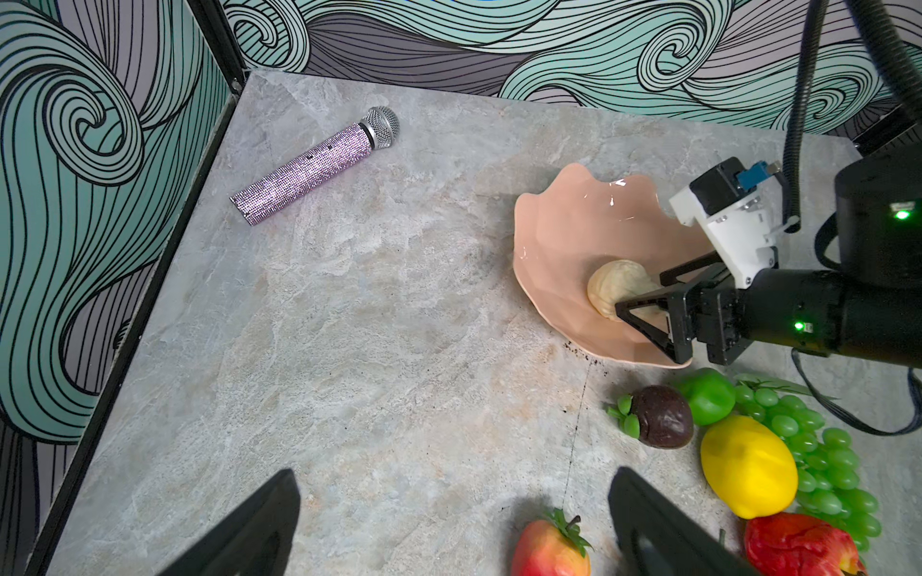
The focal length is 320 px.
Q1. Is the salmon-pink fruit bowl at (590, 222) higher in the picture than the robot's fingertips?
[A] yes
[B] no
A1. [A] yes

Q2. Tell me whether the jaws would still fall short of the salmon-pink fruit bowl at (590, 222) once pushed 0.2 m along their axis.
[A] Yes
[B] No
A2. [A] Yes

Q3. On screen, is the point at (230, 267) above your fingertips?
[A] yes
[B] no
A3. [A] yes

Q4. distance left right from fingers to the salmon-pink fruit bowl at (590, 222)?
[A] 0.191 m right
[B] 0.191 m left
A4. [A] 0.191 m right

